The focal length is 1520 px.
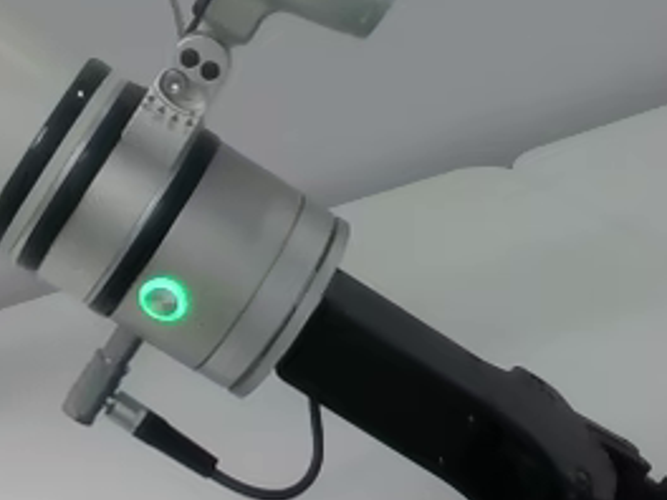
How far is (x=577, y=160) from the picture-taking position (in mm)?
867

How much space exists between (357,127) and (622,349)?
0.27 meters

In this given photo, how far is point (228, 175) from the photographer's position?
1.360ft

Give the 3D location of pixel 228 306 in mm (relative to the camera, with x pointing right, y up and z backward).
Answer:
(-28, -15, -410)

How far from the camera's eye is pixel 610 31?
2.959ft

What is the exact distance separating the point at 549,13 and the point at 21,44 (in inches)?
20.64

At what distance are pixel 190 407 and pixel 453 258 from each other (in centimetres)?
16.9

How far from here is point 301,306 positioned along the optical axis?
1.360 feet

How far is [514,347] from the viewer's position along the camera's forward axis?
0.67 meters

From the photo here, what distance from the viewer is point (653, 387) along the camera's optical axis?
0.62m

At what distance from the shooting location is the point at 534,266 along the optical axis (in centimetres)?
74.5

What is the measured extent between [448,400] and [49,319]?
404mm

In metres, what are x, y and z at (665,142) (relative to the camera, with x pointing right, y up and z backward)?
(0.189, 0.061, -0.867)

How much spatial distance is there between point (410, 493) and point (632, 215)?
261mm

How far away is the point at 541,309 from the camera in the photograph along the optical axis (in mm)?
701

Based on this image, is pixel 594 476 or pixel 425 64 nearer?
pixel 594 476

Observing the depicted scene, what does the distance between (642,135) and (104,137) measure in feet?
1.76

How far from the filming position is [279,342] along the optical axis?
0.42m

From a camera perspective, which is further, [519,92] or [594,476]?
[519,92]

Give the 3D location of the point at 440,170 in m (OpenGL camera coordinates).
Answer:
(0.063, 0.047, -0.900)
